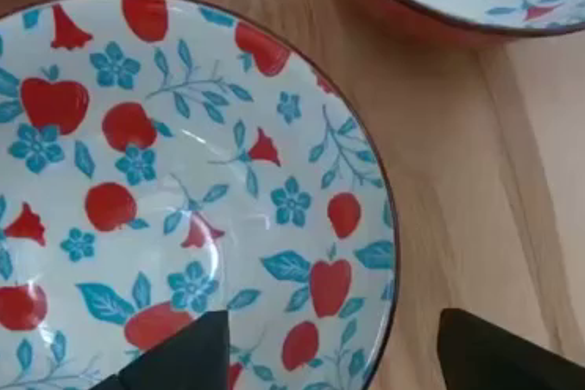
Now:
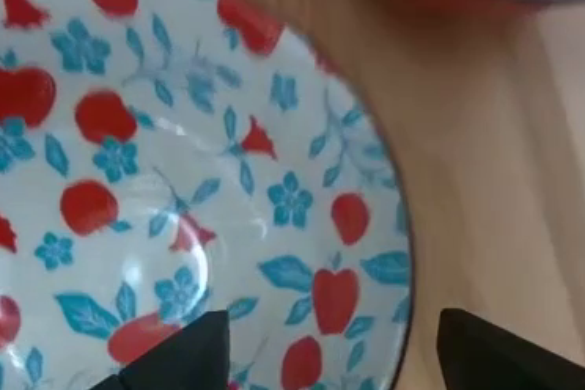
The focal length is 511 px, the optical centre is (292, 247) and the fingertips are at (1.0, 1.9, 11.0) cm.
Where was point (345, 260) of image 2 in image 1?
[339, 251]
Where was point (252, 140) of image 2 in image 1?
[258, 149]
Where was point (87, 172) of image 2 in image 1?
[110, 175]
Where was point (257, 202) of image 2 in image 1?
[261, 204]
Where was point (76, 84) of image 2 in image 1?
[107, 97]
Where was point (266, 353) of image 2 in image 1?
[268, 337]
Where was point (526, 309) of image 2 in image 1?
[497, 298]
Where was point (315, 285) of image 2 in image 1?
[312, 275]
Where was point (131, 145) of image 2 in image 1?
[150, 152]
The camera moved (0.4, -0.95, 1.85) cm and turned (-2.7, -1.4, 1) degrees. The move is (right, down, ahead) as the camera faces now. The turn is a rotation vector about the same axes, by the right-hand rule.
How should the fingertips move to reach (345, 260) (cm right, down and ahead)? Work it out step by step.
Same point in image 1: (339, 251)
Lens distortion: small
Corrected for the turn = (339, 251) rotated by (2.7, 1.4, -1) degrees = (352, 226)
Disparity in y = 226 - 260 = -34 px
Pixels from centre = 226 - 247 = -21 px
Depth = (focal length · move down - pixels from centre · move ahead) / disparity = (511 · (-0.95) - (-21) · 1.85) / (-34) = (-485.45 - (-38.85)) / (-34) = -446.6 / (-34) = 13.1 cm
Right of the camera = (x - centre x) · depth / focal length = (345 - 292) · 13.1 / 511 = 1.4 cm
Down from the camera = (y - centre y) · depth / focal length = (260 - 247) · 13.1 / 511 = 0.3 cm
From the fingertips = (right, down, depth) - fingertips = (1.4, 0.3, 13.1) - (1.0, 1.9, 11.0) = (0.4, -1.6, 2.1) cm
Is that point where the fingertips would close? no
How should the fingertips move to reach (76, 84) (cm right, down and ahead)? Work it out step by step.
Same point in image 1: (107, 97)
Lens distortion: small
Corrected for the turn = (107, 97) rotated by (2.7, 1.4, -1) degrees = (116, 75)
Disparity in x = 116 - 76 = 40 px
Pixels from centre = 116 - 292 = -176 px
Depth = (focal length · move right - pixels from centre · move ahead) / disparity = (511 · 0.4 - (-176) · 1.85) / 40 = (204.4 - (-325.6)) / 40 = 530 / 40 = 13.2 cm
Right of the camera = (x - centre x) · depth / focal length = (76 - 292) · 13.2 / 511 = -5.6 cm
Down from the camera = (y - centre y) · depth / focal length = (84 - 247) · 13.2 / 511 = -4.2 cm
From the fingertips = (right, down, depth) - fingertips = (-5.6, -4.2, 13.2) - (1.0, 1.9, 11.0) = (-6.6, -6.1, 2.2) cm
Is that point where the fingertips would close? no
